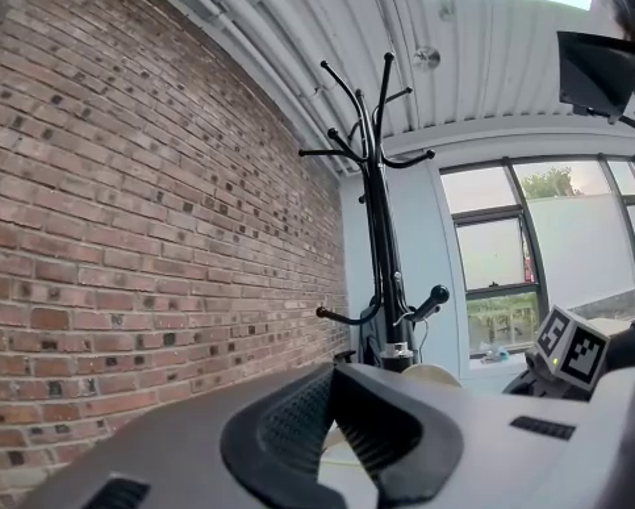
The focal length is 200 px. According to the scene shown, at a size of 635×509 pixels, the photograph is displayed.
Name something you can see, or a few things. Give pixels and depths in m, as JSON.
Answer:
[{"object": "rack", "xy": [372, 225], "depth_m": 0.376}]

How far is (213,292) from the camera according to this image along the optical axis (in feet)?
2.399

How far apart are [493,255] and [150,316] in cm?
266.7

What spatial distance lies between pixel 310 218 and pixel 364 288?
95.4 centimetres

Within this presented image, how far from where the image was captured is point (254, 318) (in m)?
0.892

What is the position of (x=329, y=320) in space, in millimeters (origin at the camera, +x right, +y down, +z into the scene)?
(94, 543, 1573)

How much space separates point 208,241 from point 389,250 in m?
0.698

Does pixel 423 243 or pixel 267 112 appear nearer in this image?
pixel 267 112

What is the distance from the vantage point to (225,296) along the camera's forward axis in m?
0.775

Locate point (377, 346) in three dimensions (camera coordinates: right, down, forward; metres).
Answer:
(0.534, 0.819, 1.597)

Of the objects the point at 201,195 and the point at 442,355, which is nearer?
the point at 201,195

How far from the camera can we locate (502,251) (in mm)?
1626

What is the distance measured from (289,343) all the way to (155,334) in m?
0.728

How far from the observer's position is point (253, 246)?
96.8 centimetres

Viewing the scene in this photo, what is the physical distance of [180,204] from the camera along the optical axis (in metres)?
0.659

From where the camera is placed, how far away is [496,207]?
1.706m

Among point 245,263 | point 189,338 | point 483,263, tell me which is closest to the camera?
point 189,338

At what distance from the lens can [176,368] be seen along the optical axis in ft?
1.732
